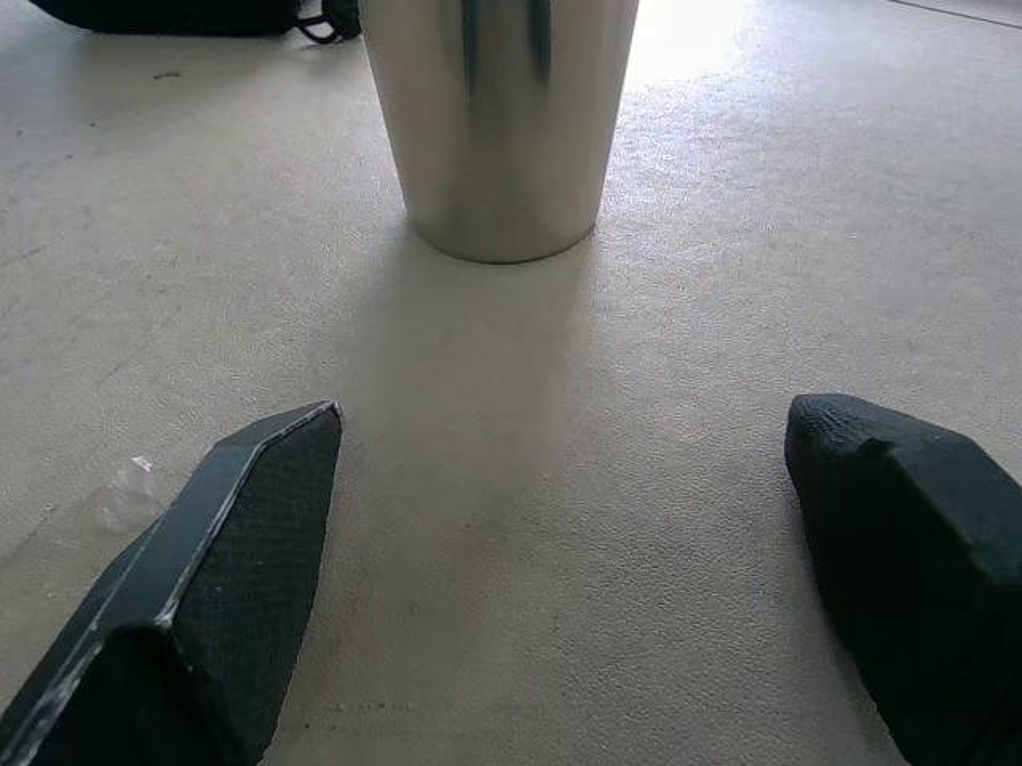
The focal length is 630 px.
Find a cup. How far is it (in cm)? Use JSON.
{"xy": [497, 120], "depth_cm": 11.3}
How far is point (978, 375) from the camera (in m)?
0.11
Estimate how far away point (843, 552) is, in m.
0.07
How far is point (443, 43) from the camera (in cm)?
10.5
